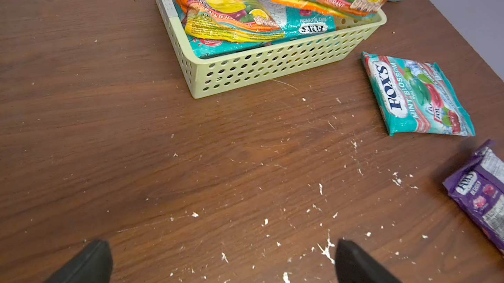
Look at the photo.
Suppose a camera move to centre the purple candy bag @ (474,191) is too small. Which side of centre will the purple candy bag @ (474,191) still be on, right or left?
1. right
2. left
1
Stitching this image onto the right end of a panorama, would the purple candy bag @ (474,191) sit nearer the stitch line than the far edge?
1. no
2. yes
1
